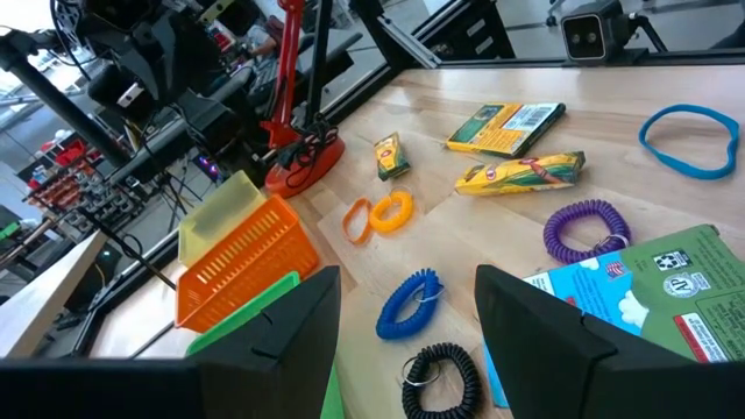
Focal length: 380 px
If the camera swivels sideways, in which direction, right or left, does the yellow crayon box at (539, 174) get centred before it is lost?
right
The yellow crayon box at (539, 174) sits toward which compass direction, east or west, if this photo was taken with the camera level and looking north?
east
